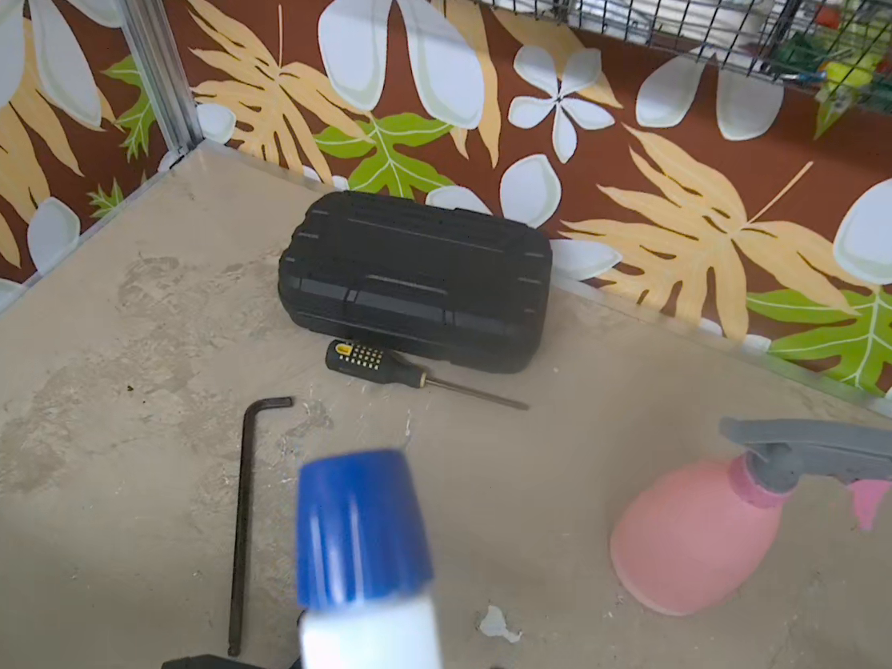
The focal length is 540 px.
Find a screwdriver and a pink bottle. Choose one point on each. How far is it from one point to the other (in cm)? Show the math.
Screwdriver: pixel (373, 363), depth ~ 48.9 cm
Pink bottle: pixel (693, 536), depth ~ 33.6 cm
Gap in the image plane ~ 23.8 cm
Depth gap = 48.9 - 33.6 = 15.3 cm
Distance = sqrt(gap in the image plane**2 + depth gap**2) = sqrt(23.8**2 + 15.3**2) = 28.3 cm
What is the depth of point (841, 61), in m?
0.259
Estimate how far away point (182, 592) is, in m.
0.408
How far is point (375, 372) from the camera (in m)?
0.491
